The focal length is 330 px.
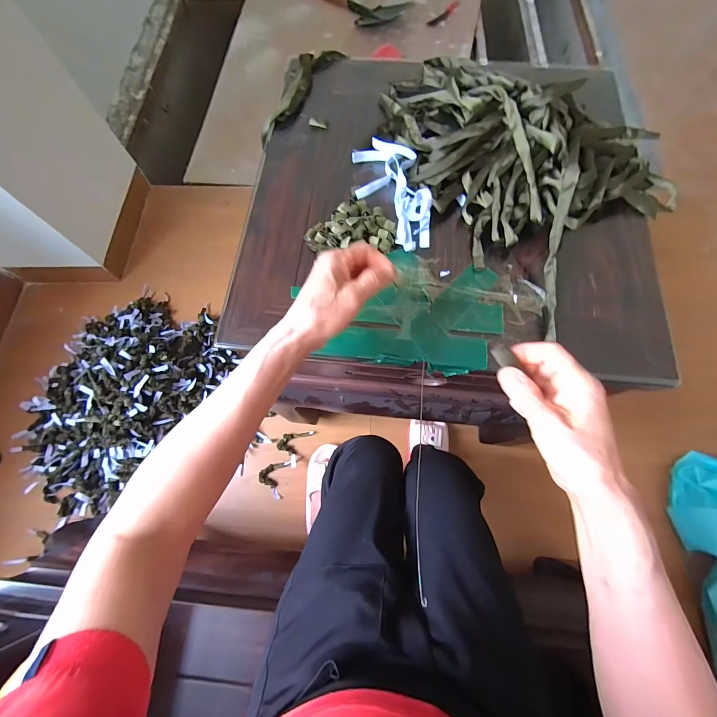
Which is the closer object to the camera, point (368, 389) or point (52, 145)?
point (368, 389)

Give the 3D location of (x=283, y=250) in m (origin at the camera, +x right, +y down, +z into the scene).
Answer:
(-0.104, -0.150, 0.461)

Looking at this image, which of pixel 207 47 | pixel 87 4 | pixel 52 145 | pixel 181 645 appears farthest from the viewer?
pixel 207 47

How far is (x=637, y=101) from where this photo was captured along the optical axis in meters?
1.24

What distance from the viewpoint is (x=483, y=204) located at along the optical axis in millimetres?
452

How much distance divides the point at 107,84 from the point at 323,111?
147.9 centimetres

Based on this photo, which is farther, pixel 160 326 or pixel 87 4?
pixel 87 4

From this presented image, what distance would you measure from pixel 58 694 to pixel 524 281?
52.6 centimetres

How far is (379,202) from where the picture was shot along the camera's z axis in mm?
482

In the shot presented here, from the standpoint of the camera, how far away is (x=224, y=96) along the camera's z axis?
4.391 ft

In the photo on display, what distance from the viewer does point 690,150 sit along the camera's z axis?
1.09 meters

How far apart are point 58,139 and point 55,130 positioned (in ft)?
0.06

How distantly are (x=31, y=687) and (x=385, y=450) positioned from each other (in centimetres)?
43.8

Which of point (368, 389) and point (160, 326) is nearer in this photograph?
point (368, 389)

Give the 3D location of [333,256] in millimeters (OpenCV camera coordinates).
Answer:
(-23, -94, 303)

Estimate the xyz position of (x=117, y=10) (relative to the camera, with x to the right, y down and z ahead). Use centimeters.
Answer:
(-99.7, -143.9, 136.9)

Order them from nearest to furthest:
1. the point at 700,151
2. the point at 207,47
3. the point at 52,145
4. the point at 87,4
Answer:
the point at 52,145 < the point at 700,151 < the point at 87,4 < the point at 207,47

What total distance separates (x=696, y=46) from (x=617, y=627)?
208.9cm

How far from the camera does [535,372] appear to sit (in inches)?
11.92

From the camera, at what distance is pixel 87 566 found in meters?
0.23

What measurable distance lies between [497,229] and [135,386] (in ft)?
2.87

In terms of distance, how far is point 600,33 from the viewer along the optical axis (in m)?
1.45

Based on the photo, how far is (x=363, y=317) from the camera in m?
0.42
